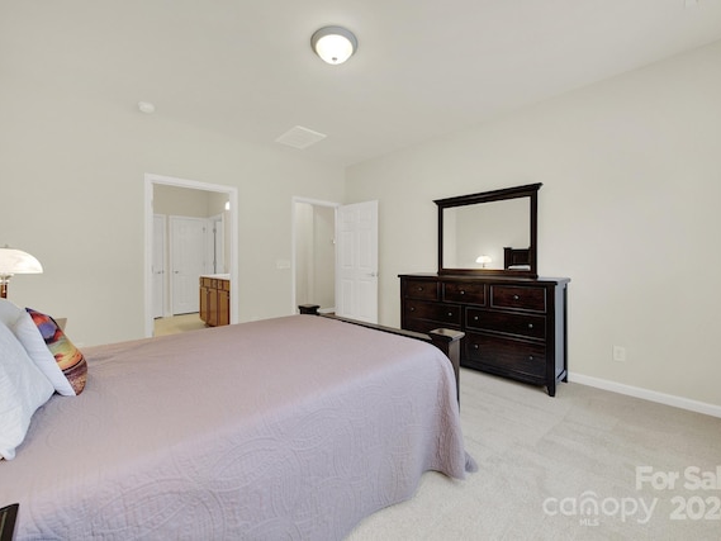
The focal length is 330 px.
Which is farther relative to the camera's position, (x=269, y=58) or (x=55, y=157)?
(x=55, y=157)

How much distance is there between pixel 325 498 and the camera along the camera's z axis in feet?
3.86

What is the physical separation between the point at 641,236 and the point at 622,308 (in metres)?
0.60

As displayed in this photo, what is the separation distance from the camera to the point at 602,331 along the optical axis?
2.81 meters

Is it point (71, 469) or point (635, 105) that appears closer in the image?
point (71, 469)

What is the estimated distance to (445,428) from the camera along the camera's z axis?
5.35ft

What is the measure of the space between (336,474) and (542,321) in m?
2.18

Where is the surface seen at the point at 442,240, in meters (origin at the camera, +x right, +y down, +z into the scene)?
(0.99, -0.36, 3.90)

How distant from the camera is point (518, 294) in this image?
2.80 m

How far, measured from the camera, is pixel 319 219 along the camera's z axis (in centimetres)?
650

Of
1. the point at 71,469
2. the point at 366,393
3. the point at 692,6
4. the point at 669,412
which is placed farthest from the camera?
the point at 669,412

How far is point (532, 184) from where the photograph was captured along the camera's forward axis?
123 inches

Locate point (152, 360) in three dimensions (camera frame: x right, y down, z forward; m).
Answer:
(-0.97, 0.42, 1.53)

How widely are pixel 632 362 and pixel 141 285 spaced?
4640mm

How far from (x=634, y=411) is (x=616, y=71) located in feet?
8.75

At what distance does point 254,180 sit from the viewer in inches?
167

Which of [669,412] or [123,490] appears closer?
[123,490]

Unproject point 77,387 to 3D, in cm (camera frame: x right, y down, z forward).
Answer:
(-103, 42, 119)

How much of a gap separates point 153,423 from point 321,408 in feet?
1.68

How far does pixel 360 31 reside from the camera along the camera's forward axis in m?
2.17

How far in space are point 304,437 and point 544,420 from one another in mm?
1924

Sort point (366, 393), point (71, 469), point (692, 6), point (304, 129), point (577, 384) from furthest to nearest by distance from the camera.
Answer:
point (304, 129) → point (577, 384) → point (692, 6) → point (366, 393) → point (71, 469)

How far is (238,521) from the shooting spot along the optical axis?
951 millimetres
